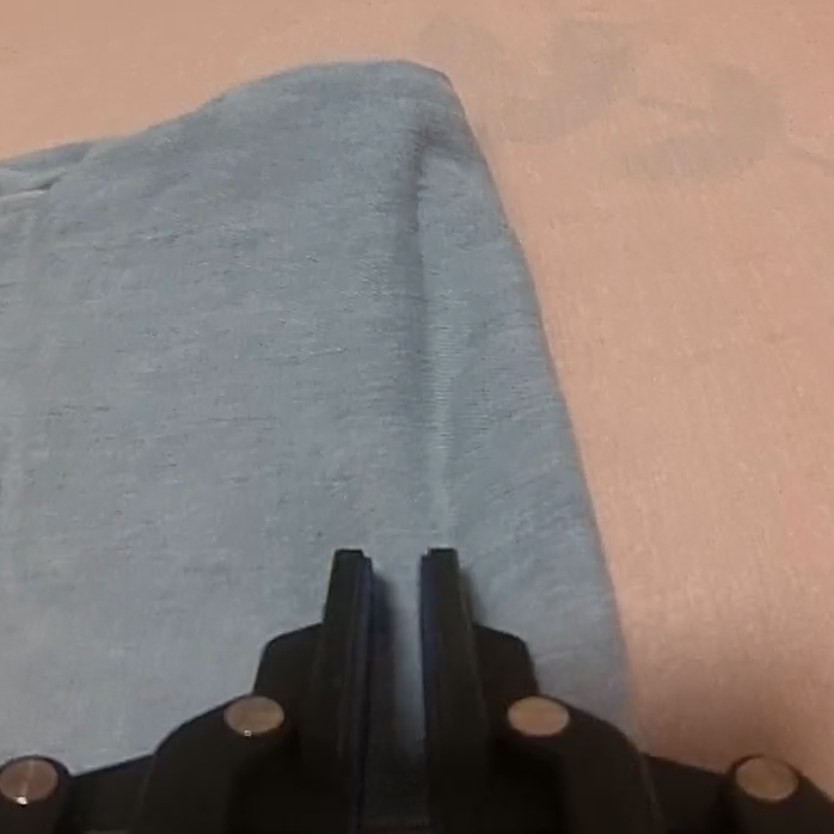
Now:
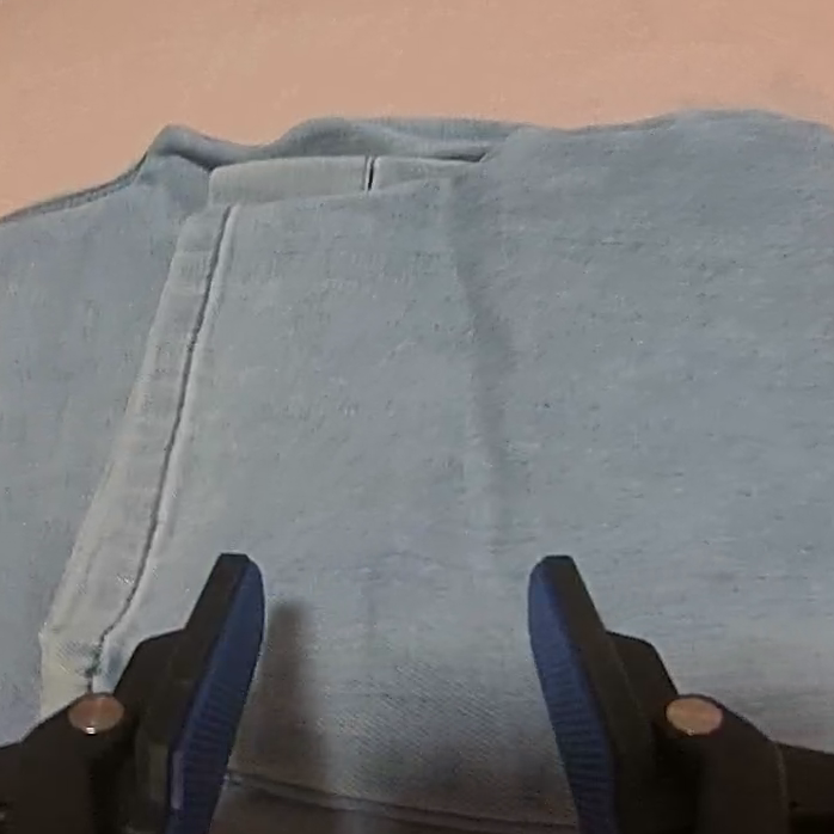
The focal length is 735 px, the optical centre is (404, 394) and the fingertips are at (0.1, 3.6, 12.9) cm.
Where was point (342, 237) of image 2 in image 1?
out of view
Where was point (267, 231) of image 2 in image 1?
out of view
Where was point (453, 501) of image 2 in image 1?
out of view
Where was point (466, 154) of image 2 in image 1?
[56, 185]
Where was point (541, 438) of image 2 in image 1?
[50, 445]
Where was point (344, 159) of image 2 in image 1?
out of view
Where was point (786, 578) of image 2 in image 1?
[292, 568]
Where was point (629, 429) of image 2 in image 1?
[135, 426]
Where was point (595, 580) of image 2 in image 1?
[88, 580]
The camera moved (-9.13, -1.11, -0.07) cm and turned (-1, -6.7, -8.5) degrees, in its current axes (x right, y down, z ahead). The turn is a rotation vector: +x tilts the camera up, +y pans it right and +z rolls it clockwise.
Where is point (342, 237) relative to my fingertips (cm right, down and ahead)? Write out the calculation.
In image 1: out of view, so can't triangulate
Depth by eye: about 19.7 cm
Right of the camera = (x - centre x) * depth / focal length = (342 - 404) * 19.7 / 735 = -1.7 cm
Down from the camera = (y - centre y) * depth / focal length = (237 - 394) * 19.7 / 735 = -4.2 cm
Offset = (right, down, depth) - fingertips = (-1.7, -4.2, 19.7) - (0.1, 3.6, 12.9) = (-1.8, -7.8, 6.8) cm
Between the fingers? no
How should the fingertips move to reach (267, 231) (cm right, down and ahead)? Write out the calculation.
In image 1: out of view, so can't triangulate
Depth by eye: about 20.2 cm
Right of the camera: about -3.9 cm
Down from the camera: about -4.6 cm
Offset = (right, down, depth) - fingertips = (-3.9, -4.6, 20.2) - (0.1, 3.6, 12.9) = (-4.0, -8.2, 7.3) cm
Between the fingers? no
